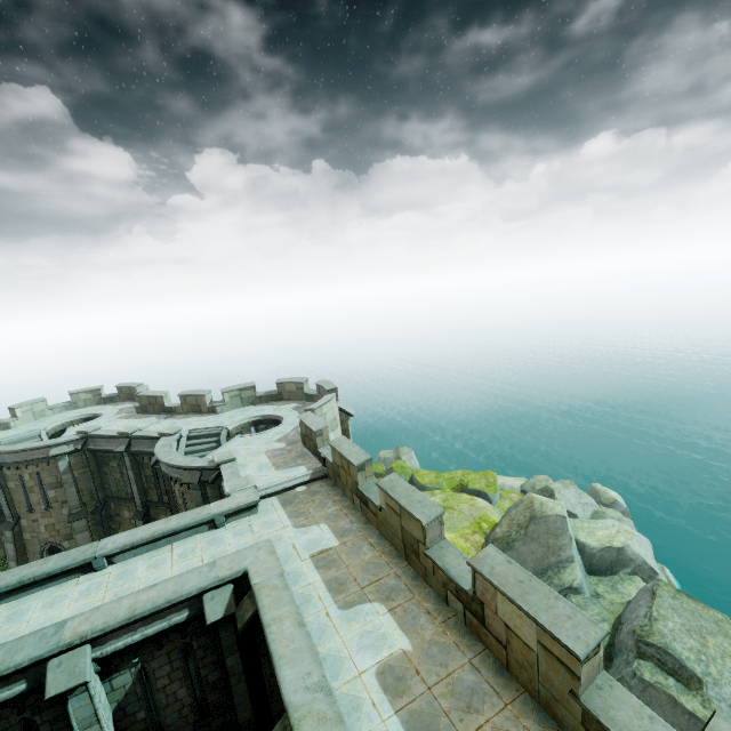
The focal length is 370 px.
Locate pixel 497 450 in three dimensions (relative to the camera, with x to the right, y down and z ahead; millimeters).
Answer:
(23483, 15147, 65062)

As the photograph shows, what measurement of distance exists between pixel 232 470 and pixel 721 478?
65200 millimetres

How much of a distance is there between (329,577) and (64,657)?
19.3 feet

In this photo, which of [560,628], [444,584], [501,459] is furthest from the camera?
[501,459]

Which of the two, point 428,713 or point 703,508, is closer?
point 428,713

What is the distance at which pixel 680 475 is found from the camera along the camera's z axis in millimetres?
51688

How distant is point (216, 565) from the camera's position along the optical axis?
9.70 metres

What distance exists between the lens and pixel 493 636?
707cm

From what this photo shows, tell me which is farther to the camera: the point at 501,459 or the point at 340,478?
the point at 501,459

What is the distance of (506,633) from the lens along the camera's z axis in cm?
671

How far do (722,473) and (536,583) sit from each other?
6720 cm

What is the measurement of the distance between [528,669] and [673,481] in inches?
2252

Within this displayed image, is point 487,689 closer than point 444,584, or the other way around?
point 487,689

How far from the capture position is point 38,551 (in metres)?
22.9

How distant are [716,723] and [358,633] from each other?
5.88 metres

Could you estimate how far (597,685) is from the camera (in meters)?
5.53

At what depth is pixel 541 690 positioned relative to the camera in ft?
20.2

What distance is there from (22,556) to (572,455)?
65149 mm

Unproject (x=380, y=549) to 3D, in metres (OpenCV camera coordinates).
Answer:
(0.44, 5.28, 10.45)

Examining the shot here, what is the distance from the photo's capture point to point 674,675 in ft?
46.1

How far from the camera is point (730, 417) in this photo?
68688 millimetres

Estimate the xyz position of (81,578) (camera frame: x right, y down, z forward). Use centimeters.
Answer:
(-827, 621, 1065)

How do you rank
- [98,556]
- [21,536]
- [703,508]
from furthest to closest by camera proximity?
[703,508], [21,536], [98,556]
